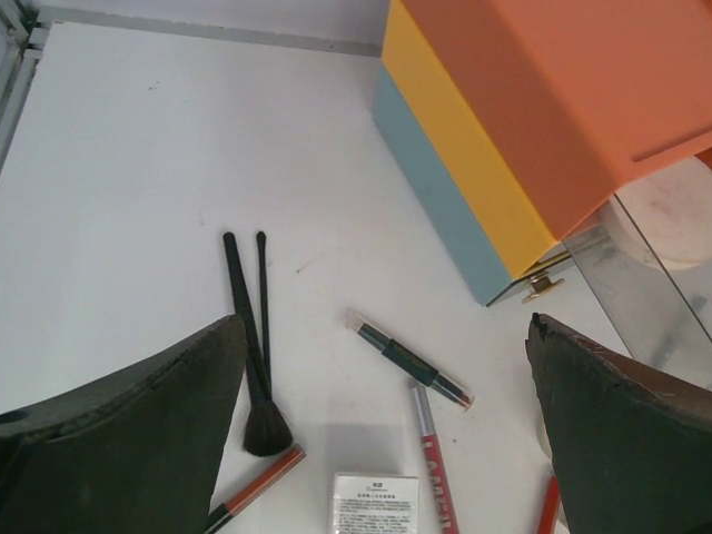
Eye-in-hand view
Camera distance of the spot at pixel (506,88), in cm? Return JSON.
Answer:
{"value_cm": 28.4}
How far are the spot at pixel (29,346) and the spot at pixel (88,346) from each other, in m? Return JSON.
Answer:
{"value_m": 0.043}
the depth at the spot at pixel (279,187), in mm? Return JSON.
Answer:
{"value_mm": 460}
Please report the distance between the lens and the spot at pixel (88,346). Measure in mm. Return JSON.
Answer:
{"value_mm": 393}
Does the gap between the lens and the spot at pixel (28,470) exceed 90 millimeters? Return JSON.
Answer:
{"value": false}
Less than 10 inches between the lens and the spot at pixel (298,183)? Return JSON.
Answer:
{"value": false}
